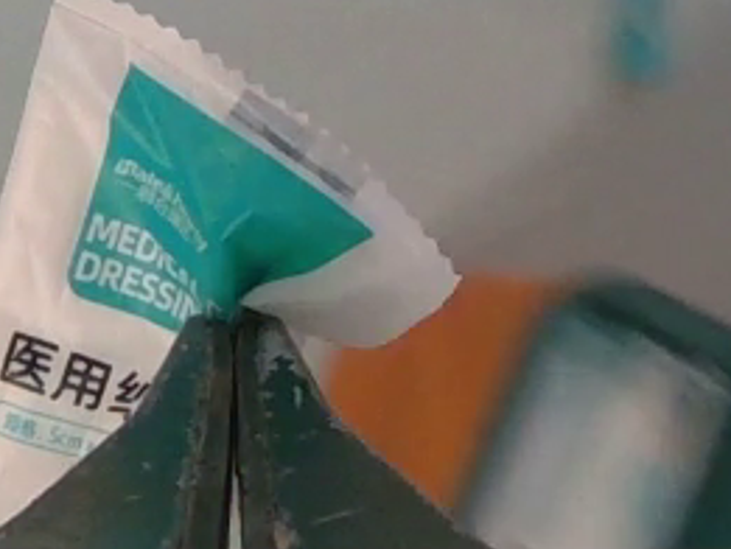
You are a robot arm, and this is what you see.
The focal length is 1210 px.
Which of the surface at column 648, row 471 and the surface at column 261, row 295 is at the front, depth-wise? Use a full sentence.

Comparing how far the surface at column 648, row 471 and the surface at column 261, row 295 are from the camera, the nearer is the surface at column 261, row 295.

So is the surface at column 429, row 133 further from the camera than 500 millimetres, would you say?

Nope.

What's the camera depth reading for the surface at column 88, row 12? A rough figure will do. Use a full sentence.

Relative to the camera, the surface at column 88, row 12 sits at a depth of 137 millimetres.

